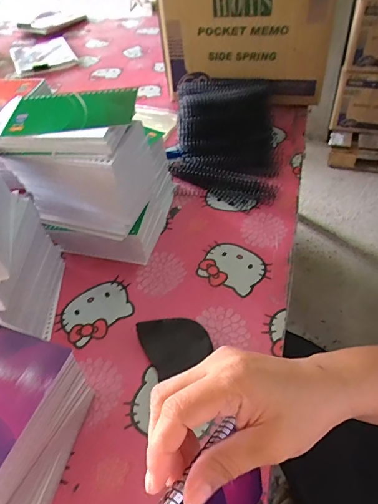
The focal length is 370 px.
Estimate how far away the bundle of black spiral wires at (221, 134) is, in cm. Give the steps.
Edges: (239, 80), (239, 209)
Real size ≈ 21.8 cm
Size in the image = 209 - 80 = 129 px
Depth = focal length · real size / size in the image = 370 · 21.8 / 129 = 62.5 cm
